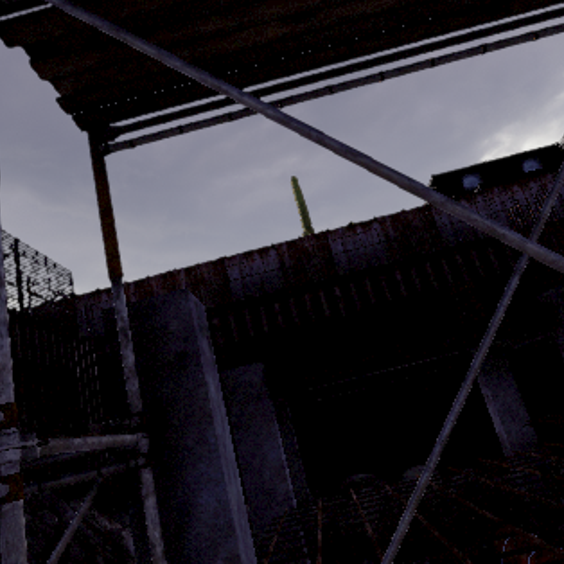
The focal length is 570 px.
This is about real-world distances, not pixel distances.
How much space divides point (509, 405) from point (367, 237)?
9.62 metres

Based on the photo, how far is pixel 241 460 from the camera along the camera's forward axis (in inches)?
332

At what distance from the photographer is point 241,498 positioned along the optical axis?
404cm

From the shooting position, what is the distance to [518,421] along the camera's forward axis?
43.1 ft

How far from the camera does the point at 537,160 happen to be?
2715 centimetres

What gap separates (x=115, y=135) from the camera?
12.5 feet

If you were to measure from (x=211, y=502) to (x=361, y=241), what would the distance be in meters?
18.6

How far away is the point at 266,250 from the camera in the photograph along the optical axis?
71.4ft

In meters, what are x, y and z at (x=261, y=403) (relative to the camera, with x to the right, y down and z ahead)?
(-0.33, 1.72, 8.60)

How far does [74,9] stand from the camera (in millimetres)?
2210

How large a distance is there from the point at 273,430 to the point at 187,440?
5.00 meters

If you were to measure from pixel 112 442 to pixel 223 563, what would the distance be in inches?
46.1

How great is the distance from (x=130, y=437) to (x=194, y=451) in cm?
64

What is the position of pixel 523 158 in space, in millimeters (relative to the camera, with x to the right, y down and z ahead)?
(11235, -5868, 27205)

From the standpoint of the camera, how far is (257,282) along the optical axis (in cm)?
2150

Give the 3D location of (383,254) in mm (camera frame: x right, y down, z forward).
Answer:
(3672, -1113, 21475)

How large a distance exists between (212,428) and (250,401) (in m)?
5.02

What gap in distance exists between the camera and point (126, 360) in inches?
135
